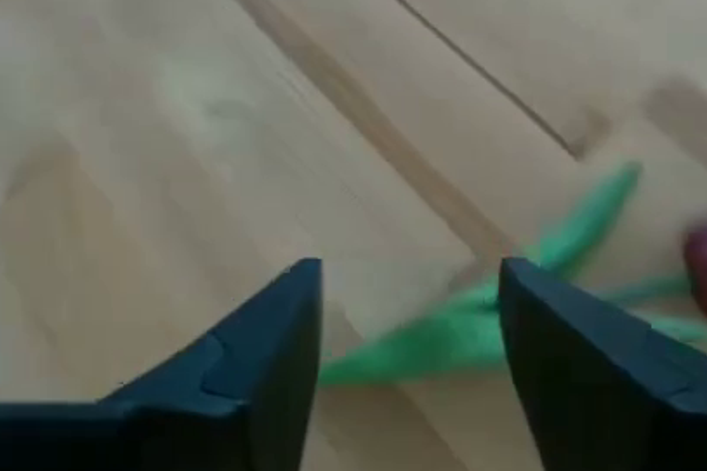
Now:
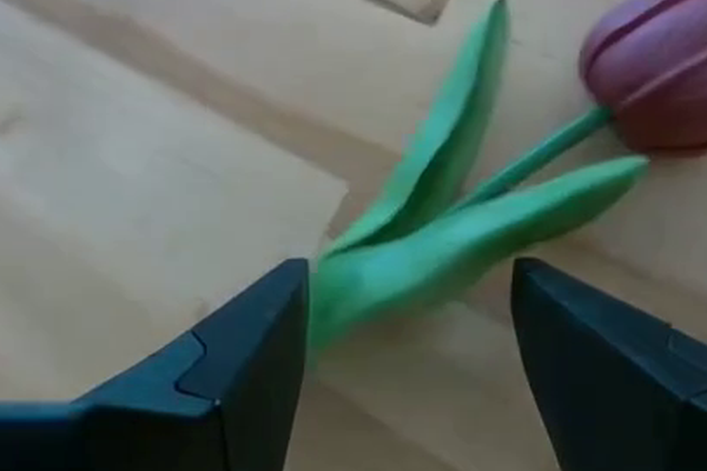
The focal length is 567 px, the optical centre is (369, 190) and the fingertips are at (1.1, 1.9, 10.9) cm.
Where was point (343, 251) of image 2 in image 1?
[466, 310]
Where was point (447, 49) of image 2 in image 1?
[584, 183]
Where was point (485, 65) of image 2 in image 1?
[611, 210]
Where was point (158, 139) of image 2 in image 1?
[336, 166]
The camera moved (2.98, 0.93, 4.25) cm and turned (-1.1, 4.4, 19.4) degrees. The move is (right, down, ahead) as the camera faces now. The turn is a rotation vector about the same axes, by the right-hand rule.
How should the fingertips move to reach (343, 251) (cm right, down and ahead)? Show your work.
In image 1: (466, 310)
Lens distortion: small
With the camera's turn undone = (466, 310) rotated by (1.1, -4.4, -19.4) degrees = (454, 266)
Parallax in x = 454 - 343 = 111 px
Pixels from centre = 454 - 369 = 85 px
Depth = (focal length * move right - pixels from centre * move ahead) / parallax = (567 * 2.98 - 85 * 4.25) / 111 = (1689.66 - 361.25) / 111 = 1328.41 / 111 = 12.0 cm
Right of the camera = (x - centre x) * depth / focal length = (343 - 369) * 12.0 / 567 = -0.6 cm
Down from the camera = (y - centre y) * depth / focal length = (251 - 190) * 12.0 / 567 = 1.3 cm
From the fingertips = (right, down, depth) - fingertips = (-0.6, 1.3, 12.0) - (1.1, 1.9, 10.9) = (-1.7, -0.6, 1.1) cm
Between the fingers? maybe
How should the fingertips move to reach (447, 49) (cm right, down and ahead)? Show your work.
In image 1: (584, 183)
Lens distortion: small
With the camera's turn undone = (584, 183) rotated by (1.1, -4.4, -19.4) degrees = (521, 110)
Parallax in x = 521 - 447 = 74 px
Pixels from centre = 521 - 369 = 152 px
Depth = (focal length * move right - pixels from centre * move ahead) / parallax = (567 * 2.98 - 152 * 4.25) / 74 = (1689.66 - 646) / 74 = 1043.66 / 74 = 14.1 cm
Right of the camera = (x - centre x) * depth / focal length = (447 - 369) * 14.1 / 567 = 1.9 cm
Down from the camera = (y - centre y) * depth / focal length = (49 - 190) * 14.1 / 567 = -3.5 cm
From the fingertips = (right, down, depth) - fingertips = (1.9, -3.5, 14.1) - (1.1, 1.9, 10.9) = (0.8, -5.4, 3.2) cm
Between the fingers? no
